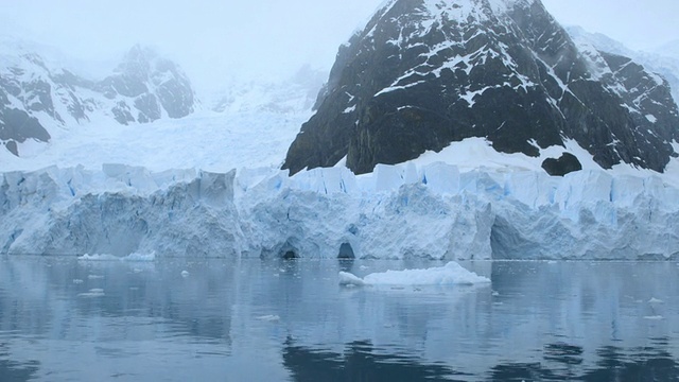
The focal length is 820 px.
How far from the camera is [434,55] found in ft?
251

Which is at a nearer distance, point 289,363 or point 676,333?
point 289,363

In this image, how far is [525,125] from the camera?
7250 centimetres

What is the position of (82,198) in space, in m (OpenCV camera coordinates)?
(-10.41, 0.32, 33.31)

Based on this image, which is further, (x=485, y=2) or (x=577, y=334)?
(x=485, y=2)

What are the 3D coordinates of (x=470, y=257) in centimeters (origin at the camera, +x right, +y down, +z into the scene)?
(543, 275, 3409)

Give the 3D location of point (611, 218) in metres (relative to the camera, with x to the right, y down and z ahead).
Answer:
(12.06, 1.20, 36.47)

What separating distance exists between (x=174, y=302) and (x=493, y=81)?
210 ft

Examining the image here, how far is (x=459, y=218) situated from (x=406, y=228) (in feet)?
7.30

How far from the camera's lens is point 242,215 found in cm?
3606

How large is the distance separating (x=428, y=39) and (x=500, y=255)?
43.3 meters

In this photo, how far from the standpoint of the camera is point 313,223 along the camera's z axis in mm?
35656

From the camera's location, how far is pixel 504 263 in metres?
32.4

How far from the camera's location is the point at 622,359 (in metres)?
8.91

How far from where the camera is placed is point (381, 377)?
782 cm

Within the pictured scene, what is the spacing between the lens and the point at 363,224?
3541cm

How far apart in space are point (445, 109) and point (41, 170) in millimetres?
43310

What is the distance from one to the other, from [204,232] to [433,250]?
9271mm

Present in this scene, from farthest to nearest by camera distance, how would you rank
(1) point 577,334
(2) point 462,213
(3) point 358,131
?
1. (3) point 358,131
2. (2) point 462,213
3. (1) point 577,334

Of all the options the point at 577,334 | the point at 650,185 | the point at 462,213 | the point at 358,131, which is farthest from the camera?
the point at 358,131

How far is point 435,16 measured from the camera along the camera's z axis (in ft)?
258

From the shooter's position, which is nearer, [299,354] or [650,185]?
[299,354]

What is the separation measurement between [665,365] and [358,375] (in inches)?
129
